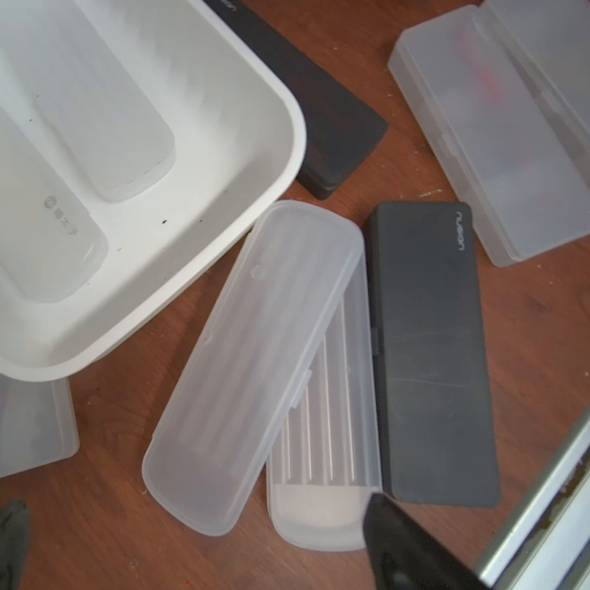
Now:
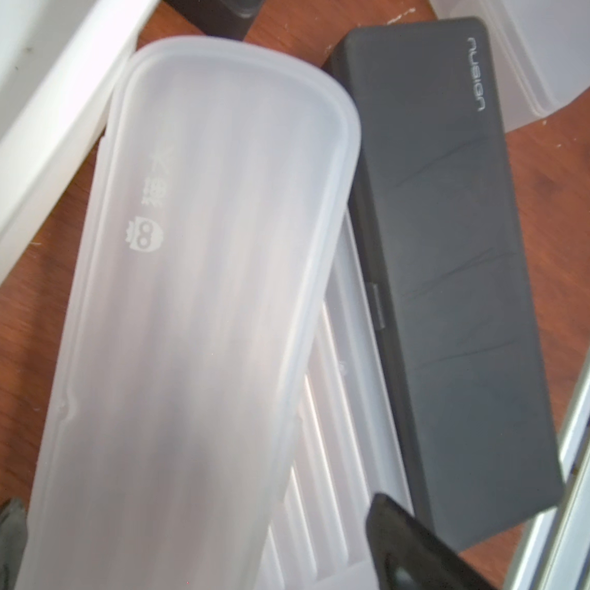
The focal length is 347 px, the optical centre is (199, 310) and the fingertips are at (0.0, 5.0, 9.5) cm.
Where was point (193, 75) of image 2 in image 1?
[294, 215]
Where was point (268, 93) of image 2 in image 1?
[325, 225]
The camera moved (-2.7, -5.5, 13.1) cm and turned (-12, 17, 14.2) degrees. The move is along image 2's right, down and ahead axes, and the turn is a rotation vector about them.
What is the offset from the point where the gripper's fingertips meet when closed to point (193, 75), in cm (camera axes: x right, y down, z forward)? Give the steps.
Match in image 1: (294, 215)
Lens distortion: small
Without the rotation = (294, 215) rotated by (12, -17, -14.2) degrees = (156, 126)
Parallax in y = 126 − 75 = 51 px
Pixels from centre = 126 − 310 = -184 px
Depth = (focal length × move down − pixels from centre × move ahead) / parallax = (347 × (-5.5) − (-184) × 13.1) / 51 = (-1908.5 − (-2410.4)) / 51 = 501.9 / 51 = 9.8 cm
Right of the camera ≈ -0.2 cm
Down from the camera ≈ -6.2 cm
From the fingertips = (right, down, depth) − fingertips = (-0.2, -6.2, 9.8) − (0.0, 5.0, 9.5) = (-0.2, -11.2, 0.3) cm
Would closing now pinch that exact spot? no
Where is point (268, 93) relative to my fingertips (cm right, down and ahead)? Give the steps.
Match in image 1: (325, 225)
Lens distortion: small
Without the rotation = (325, 225) rotated by (12, -17, -14.2) degrees = (189, 132)
Parallax in x = 189 − 268 = -79 px
Pixels from centre = 189 − 199 = -10 px
Depth = (focal length × move right − pixels from centre × move ahead) / parallax = (347 × (-2.7) − (-10) × 13.1) / (-79) = (-936.9 − (-131)) / (-79) = -805.9 / (-79) = 10.2 cm
Right of the camera ≈ 2.0 cm
Down from the camera ≈ -6.0 cm
From the fingertips = (right, down, depth) − fingertips = (2.0, -6.0, 10.2) − (0.0, 5.0, 9.5) = (2.0, -11.0, 0.7) cm
Would closing now pinch that exact spot? no
